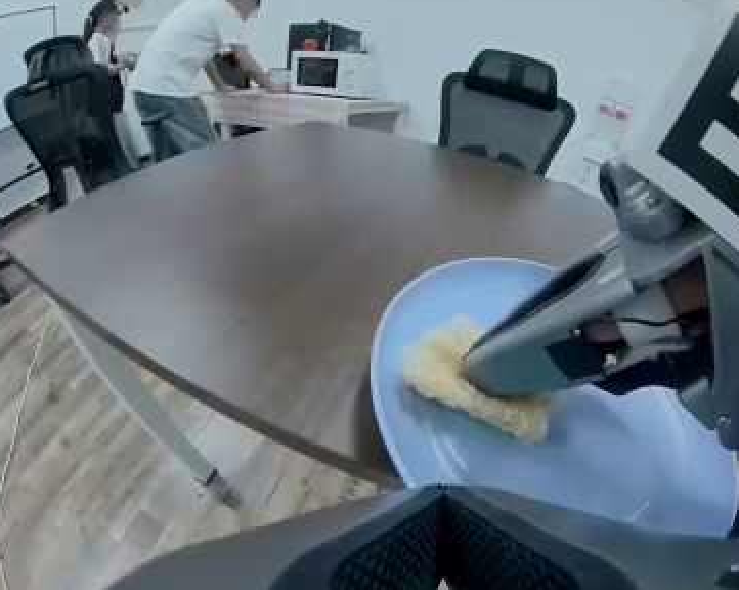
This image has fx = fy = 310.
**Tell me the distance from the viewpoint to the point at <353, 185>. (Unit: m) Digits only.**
0.465

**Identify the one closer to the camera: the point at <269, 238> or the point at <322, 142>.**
point at <269, 238>

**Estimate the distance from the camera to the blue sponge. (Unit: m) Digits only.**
No blue sponge in view.

